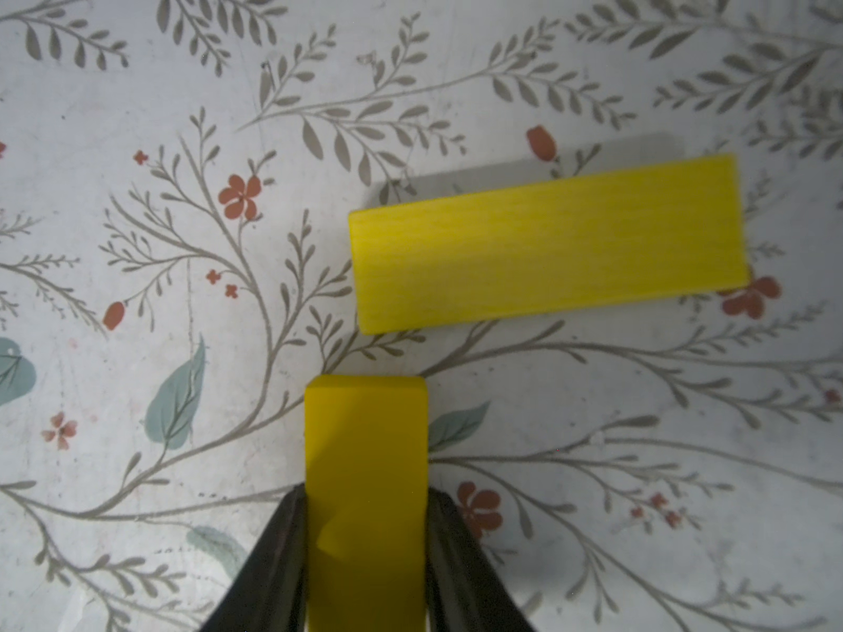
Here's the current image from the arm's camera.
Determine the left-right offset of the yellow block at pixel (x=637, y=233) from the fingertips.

6.0 cm right to line up with the yellow block at pixel (x=637, y=233).

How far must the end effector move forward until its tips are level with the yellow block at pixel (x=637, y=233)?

1.8 cm or so.

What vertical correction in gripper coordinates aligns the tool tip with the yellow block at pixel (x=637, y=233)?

The TCP, moving up or down in the gripper frame to center on the yellow block at pixel (x=637, y=233), needs to go 6.6 cm up.

